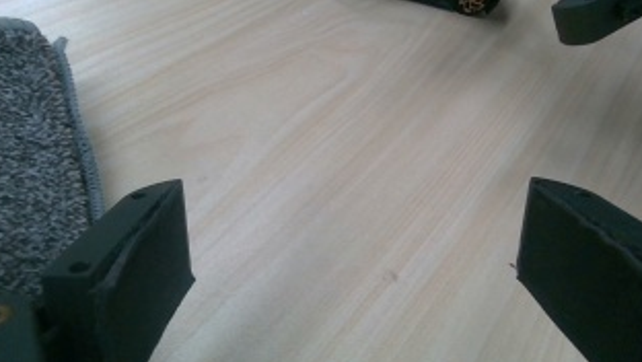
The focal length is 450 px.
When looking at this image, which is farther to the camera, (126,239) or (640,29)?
(640,29)

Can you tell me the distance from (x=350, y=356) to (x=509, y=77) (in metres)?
0.197

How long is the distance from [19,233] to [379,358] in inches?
4.78

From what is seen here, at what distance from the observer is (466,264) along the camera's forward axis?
0.621 feet

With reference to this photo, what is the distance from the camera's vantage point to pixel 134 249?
0.239ft

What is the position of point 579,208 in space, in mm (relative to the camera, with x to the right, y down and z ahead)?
(42, 4, 73)

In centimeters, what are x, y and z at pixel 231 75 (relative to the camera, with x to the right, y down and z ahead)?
(-4.4, -5.2, 21.8)

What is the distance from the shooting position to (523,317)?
18.1 cm

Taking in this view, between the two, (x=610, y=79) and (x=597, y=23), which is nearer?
(x=597, y=23)

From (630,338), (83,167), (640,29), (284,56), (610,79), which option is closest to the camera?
(630,338)

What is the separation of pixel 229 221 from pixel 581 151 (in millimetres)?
196

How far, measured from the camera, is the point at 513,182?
22.2 cm

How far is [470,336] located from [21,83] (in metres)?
0.187

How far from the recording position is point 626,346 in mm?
65

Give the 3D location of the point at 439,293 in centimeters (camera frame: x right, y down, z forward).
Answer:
(4.7, 4.4, 17.9)

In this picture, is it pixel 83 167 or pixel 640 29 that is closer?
pixel 83 167

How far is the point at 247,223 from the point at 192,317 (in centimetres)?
4.1

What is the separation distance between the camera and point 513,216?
0.688ft

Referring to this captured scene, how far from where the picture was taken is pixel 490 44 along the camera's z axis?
28.5 cm

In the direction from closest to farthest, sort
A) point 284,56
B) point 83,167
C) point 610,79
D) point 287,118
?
point 83,167, point 287,118, point 284,56, point 610,79

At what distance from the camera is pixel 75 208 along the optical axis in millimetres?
138

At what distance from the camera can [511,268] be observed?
19.3 cm
